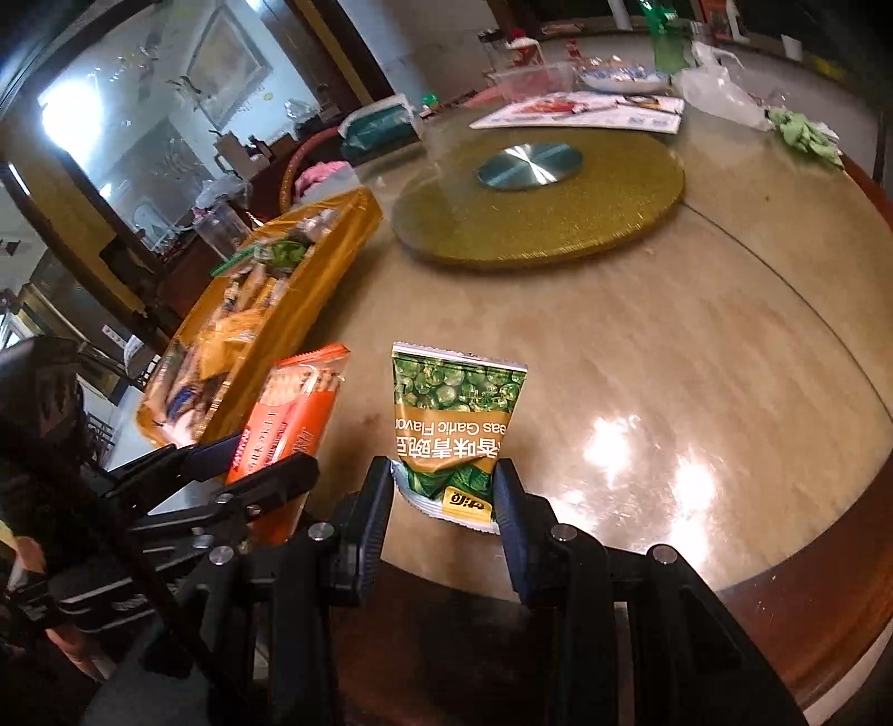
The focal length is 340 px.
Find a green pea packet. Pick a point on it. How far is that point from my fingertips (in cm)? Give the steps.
Where the fingertips would meet: pixel (446, 472), depth: about 12.9 cm
Green pea packet: pixel (455, 414), depth: about 11.7 cm
Forward = object depth - fingertip depth = 11.7 - 12.9 = -1.2 cm
Right of the fingertips: about 0.3 cm
Down from the fingertips: about -2.4 cm
Straight-line distance = sqrt(forward^2 + right^2 + down^2) = sqrt((-1.2)^2 + 0.3^2 + (-2.4)^2) = 2.7 cm
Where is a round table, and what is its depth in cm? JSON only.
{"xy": [642, 358], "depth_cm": 17.6}
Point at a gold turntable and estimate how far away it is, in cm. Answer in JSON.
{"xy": [557, 219], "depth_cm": 24.3}
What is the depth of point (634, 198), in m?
0.224
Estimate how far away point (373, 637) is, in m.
0.146
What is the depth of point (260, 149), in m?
1.086
